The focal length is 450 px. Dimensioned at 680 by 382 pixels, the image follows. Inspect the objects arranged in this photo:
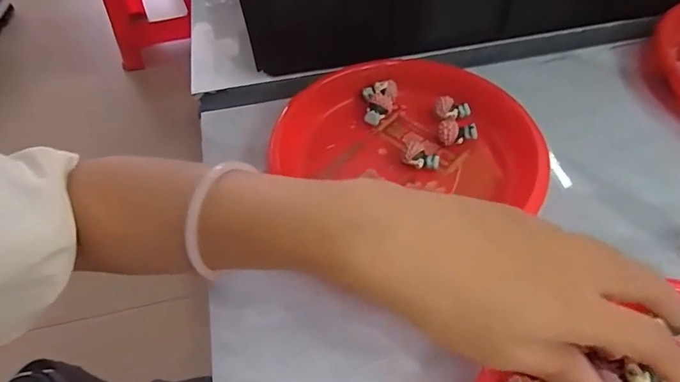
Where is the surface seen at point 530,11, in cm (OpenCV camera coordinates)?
(17.9, -16.8, 42.0)

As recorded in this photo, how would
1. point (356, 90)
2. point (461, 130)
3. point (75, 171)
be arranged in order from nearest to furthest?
1. point (75, 171)
2. point (461, 130)
3. point (356, 90)

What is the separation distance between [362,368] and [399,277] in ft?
0.388

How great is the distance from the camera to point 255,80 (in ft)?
1.381

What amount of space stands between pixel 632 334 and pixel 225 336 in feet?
0.701

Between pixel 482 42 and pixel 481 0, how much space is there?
0.162ft

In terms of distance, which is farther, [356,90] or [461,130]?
[356,90]

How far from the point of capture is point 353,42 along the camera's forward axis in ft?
1.329

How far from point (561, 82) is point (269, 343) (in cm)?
35.5

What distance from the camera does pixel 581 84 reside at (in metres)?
0.421

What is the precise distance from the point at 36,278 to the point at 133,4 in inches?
89.34

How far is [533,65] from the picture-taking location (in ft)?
1.414

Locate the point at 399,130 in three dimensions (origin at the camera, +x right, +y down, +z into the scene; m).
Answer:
(0.050, -0.051, 0.377)

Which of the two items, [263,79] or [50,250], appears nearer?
[50,250]

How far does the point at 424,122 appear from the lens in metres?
0.380

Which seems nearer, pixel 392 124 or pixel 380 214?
pixel 380 214

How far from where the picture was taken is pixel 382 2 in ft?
1.232

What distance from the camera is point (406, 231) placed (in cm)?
17.7

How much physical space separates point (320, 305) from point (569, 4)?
0.366m

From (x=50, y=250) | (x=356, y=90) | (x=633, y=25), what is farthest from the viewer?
(x=633, y=25)

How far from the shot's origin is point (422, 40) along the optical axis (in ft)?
1.389

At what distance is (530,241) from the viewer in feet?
0.634

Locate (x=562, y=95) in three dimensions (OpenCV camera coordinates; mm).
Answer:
(211, -91, 426)
